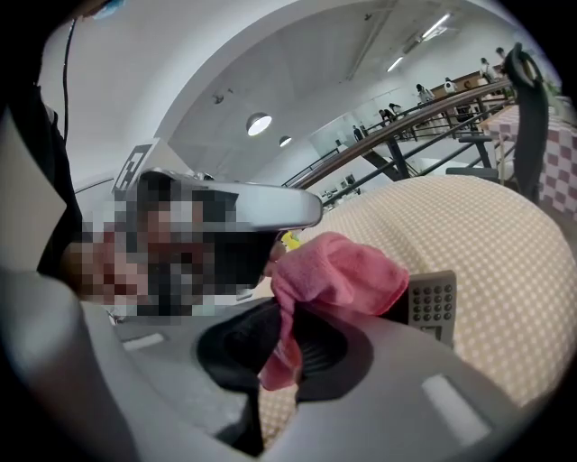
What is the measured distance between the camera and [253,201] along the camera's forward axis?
0.082 meters

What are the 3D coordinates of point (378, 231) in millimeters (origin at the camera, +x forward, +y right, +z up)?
(364, 266, 1)

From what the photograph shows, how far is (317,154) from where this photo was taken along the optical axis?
5417mm

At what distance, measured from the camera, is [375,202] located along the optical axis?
19.39 inches

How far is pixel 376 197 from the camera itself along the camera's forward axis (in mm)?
519

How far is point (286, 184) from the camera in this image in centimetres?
595.1

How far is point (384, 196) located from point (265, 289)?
602 millimetres

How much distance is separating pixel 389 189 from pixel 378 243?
0.323m

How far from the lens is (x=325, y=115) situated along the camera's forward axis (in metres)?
4.305

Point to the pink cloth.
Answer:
[337, 275]

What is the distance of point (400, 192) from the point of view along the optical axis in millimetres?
424

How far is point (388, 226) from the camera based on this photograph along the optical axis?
13.61 inches

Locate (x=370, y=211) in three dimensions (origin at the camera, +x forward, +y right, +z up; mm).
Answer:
(467, 310, 76)
